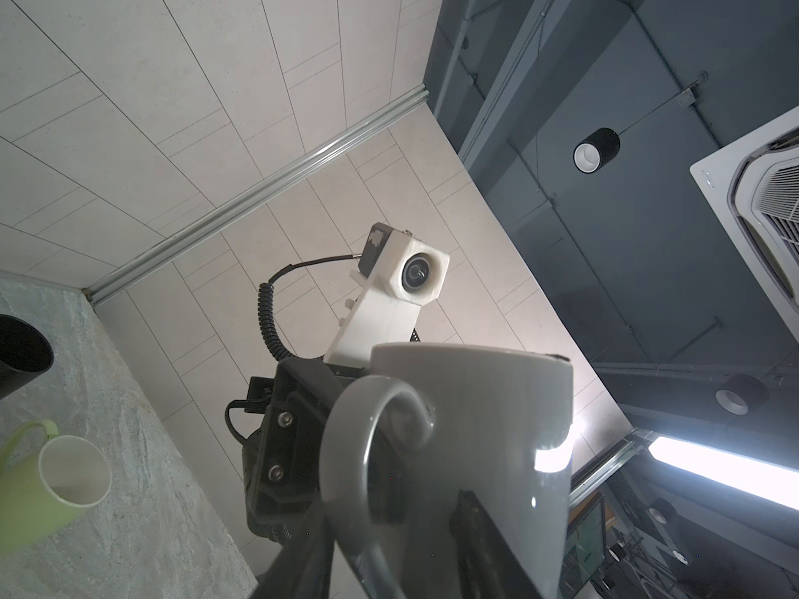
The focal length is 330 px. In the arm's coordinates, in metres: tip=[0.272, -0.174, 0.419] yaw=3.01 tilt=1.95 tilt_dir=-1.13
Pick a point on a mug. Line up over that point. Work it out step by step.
Mug: at (471, 410)
Spot straight below the gripper: (390, 512)
Gap right in the picture ≈ -0.007 m (measured in the arm's xy plane; from this camera angle, the point appears right of the landing spot)
Gap up in the picture ≈ -0.005 m (measured in the arm's xy plane; from this camera angle, the point appears above the landing spot)
Picture right, in the arm's axes = (cos(yaw), sin(yaw)) = (cos(3.01), sin(3.01)) = (-0.991, 0.131)
Picture up, in the arm's axes = (-sin(yaw), cos(yaw)) = (-0.131, -0.991)
Move = gap right × picture right + gap up × picture up = -0.007 × (-0.991, 0.131) + (-0.005) × (-0.131, -0.991) = (0.008, 0.004) m
Target = tip + move = (0.272, -0.174) + (0.008, 0.004) = (0.280, -0.170) m
Distance to move = √(0.008² + 0.004²) = 0.009 m
Lined up before the move (within 0.02 m)? 0.009 < 0.02, so yes
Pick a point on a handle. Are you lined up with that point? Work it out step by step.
Handle: at (371, 392)
Spot straight below the gripper: (390, 512)
Gap right in the picture ≈ -0.028 m
Gap up in the picture ≈ -0.012 m (measured in the arm's xy plane; from this camera angle, the point appears above the landing spot)
Picture right, in the arm's axes = (cos(yaw), sin(yaw)) = (cos(3.01), sin(3.01)) = (-0.991, 0.131)
Picture up, in the arm's axes = (-sin(yaw), cos(yaw)) = (-0.131, -0.991)
Move = gap right × picture right + gap up × picture up = -0.028 × (-0.991, 0.131) + (-0.012) × (-0.131, -0.991) = (0.029, 0.008) m
Target = tip + move = (0.272, -0.174) + (0.029, 0.008) = (0.301, -0.166) m
Distance to move = √(0.029² + 0.008²) = 0.030 m
Lined up (within 0.02 m)? 0.030 ≥ 0.02, so no
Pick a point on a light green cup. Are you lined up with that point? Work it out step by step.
Light green cup: at (32, 500)
Spot straight below the gripper: (390, 512)
Gap right in the picture ≈ -0.162 m
Gap up in the picture ≈ 0.263 m
Picture right, in the arm's axes = (cos(yaw), sin(yaw)) = (cos(3.01), sin(3.01)) = (-0.991, 0.131)
Picture up, in the arm's axes = (-sin(yaw), cos(yaw)) = (-0.131, -0.991)
Move = gap right × picture right + gap up × picture up = -0.162 × (-0.991, 0.131) + 0.263 × (-0.131, -0.991) = (0.126, -0.282) m
Target = tip + move = (0.272, -0.174) + (0.126, -0.282) = (0.398, -0.456) m
Distance to move = √(0.126² + (-0.282)²) = 0.309 m
Lined up (within 0.02 m)? 0.309 ≥ 0.02, so no
